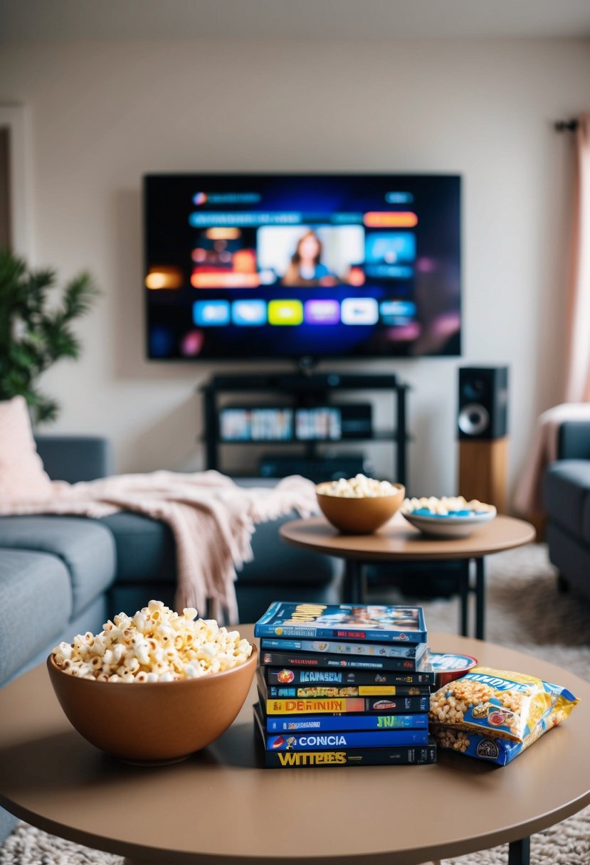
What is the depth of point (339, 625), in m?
1.00
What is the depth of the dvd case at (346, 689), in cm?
94.4
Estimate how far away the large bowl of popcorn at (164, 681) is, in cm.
88.5
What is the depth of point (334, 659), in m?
0.95
